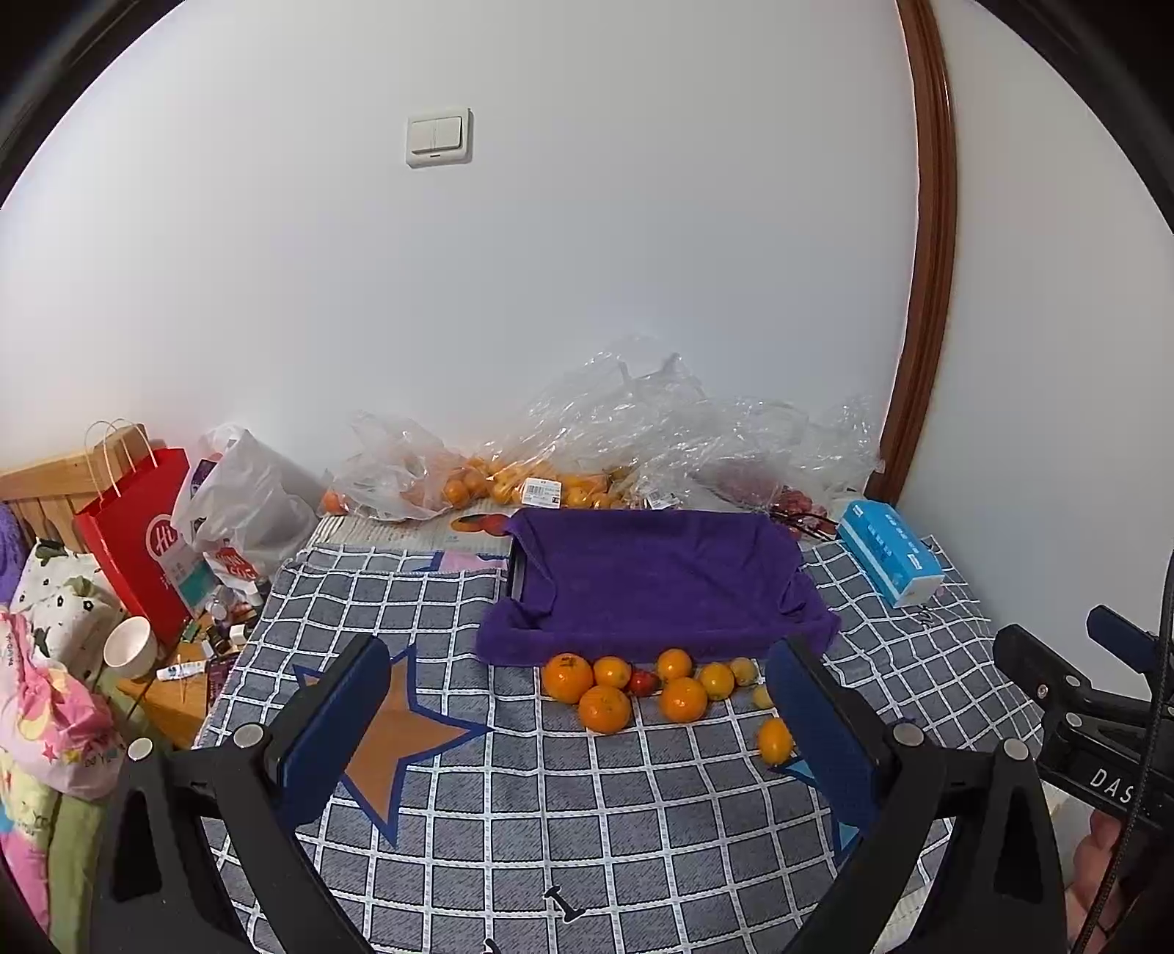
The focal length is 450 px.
Which way should the camera turn, left or right, for the blue tissue pack near x=907, y=574 to still be visible after whatever is at the centre of the current view has left the frame?

Right

To help a person at the camera spot the large orange near x=569, y=677, should I tell them it's right or left of the blue tissue pack near x=907, y=574?

Left

Would it be wrong to call the blue tissue pack near x=907, y=574 the smaller one compared with the purple cloth near x=629, y=584?

No

Should the robot plan a narrower path for the purple cloth near x=629, y=584 than for the large orange near x=569, y=677?

No

